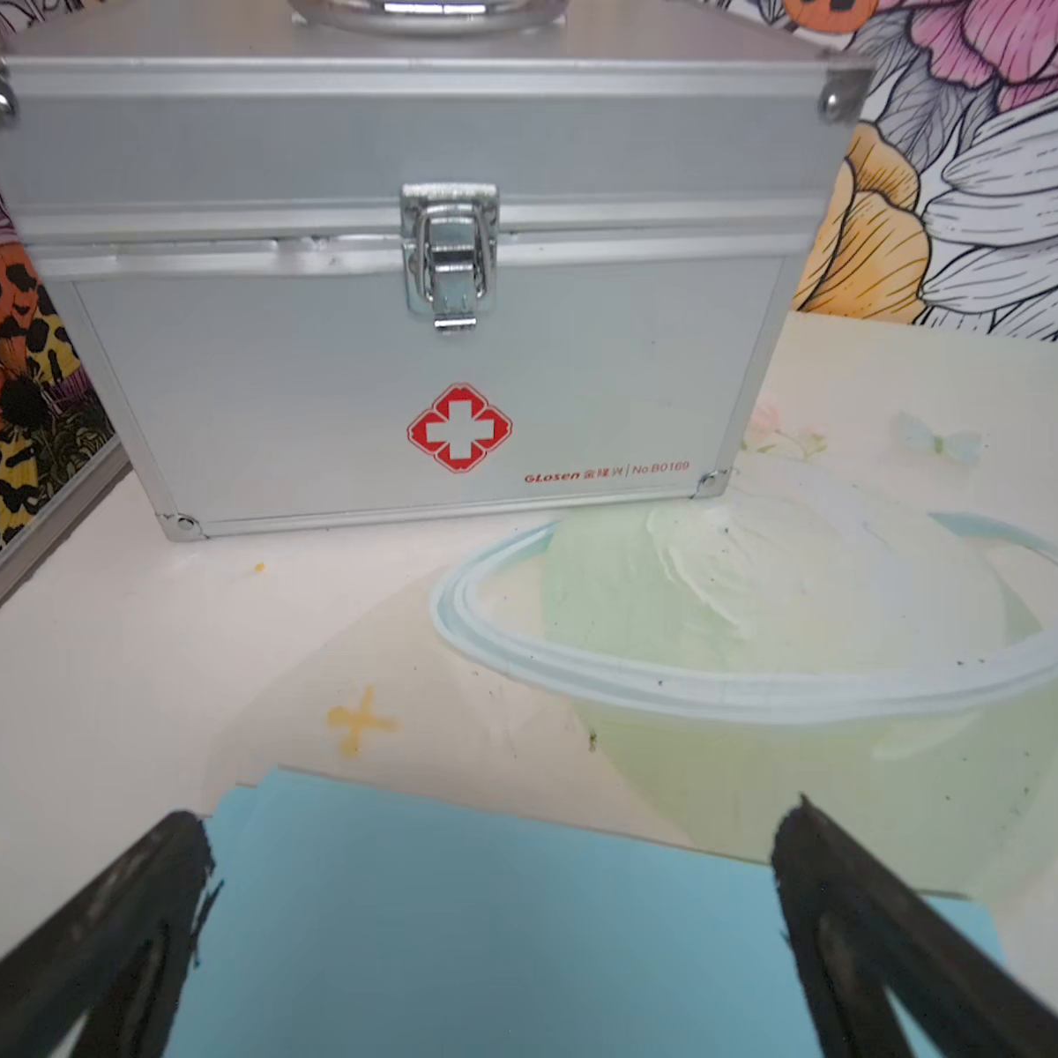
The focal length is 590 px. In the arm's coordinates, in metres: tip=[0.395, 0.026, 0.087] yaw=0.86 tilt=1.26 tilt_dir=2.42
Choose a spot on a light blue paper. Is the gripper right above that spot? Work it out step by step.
Light blue paper: at (478, 917)
Where the gripper would land: (494, 961)
Error right in the image ≈ -0.004 m
Error up in the image ≈ 0.010 m
Image right, in the arm's axes = (cos(yaw), sin(yaw)) = (cos(0.86), sin(0.86)) = (0.652, 0.758)
Image up, in the arm's axes = (-sin(yaw), cos(yaw)) = (-0.758, 0.652)
Move = error right × image right + error up × image up = -0.004 × (0.652, 0.758) + 0.010 × (-0.758, 0.652) = (-0.010, 0.003) m
Target = tip + move = (0.395, 0.026) + (-0.010, 0.003) = (0.385, 0.029) m
Length of the move = √((-0.010)² + 0.003²) = 0.010 m
Lined up (within 0.02 m)? 0.010 < 0.02, so yes
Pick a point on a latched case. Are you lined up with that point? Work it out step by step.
Latched case: at (405, 384)
Where the gripper would land: (494, 961)
Error right in the image ≈ -0.033 m
Error up in the image ≈ 0.144 m
Image right, in the arm's axes = (cos(yaw), sin(yaw)) = (cos(0.86), sin(0.86)) = (0.652, 0.758)
Image up, in the arm's axes = (-sin(yaw), cos(yaw)) = (-0.758, 0.652)
Move = error right × image right + error up × image up = -0.033 × (0.652, 0.758) + 0.144 × (-0.758, 0.652) = (-0.131, 0.069) m
Target = tip + move = (0.395, 0.026) + (-0.131, 0.069) = (0.264, 0.095) m
Length of the move = √((-0.131)² + 0.069²) = 0.148 m
Lined up (within 0.02 m)? 0.148 ≥ 0.02, so no
